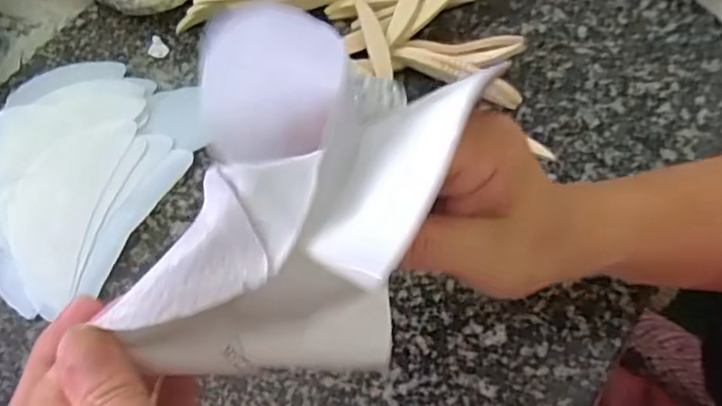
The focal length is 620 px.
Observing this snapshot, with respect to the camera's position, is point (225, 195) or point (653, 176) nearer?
point (225, 195)

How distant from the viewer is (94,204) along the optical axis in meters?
0.338

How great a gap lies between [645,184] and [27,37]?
1.324 feet

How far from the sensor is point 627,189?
0.860 ft

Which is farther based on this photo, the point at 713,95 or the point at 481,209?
the point at 713,95

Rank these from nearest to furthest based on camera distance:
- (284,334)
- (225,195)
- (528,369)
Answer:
(225,195) < (284,334) < (528,369)

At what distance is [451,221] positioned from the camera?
21.4 centimetres

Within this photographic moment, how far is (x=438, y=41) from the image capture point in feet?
1.284

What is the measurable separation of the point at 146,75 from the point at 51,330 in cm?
23.3

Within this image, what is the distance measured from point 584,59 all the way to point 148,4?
27.5 centimetres

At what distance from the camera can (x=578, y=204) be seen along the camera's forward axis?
0.237m

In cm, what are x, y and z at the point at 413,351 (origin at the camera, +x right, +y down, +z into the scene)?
(2.5, 7.3, 31.0)

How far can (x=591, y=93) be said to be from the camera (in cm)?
38.2

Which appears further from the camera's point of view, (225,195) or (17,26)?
(17,26)

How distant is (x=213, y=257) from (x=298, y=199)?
0.092ft

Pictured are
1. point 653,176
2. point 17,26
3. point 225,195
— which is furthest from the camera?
point 17,26

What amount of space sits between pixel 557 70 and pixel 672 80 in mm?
65

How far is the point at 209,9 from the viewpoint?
37.5 cm

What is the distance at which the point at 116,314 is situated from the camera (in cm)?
17.0

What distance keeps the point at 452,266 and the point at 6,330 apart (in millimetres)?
239

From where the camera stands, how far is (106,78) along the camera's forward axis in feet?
1.218

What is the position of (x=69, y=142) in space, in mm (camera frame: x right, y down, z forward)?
(-170, -35, 346)

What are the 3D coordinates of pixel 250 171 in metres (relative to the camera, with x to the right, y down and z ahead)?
(-0.030, -0.009, 0.166)
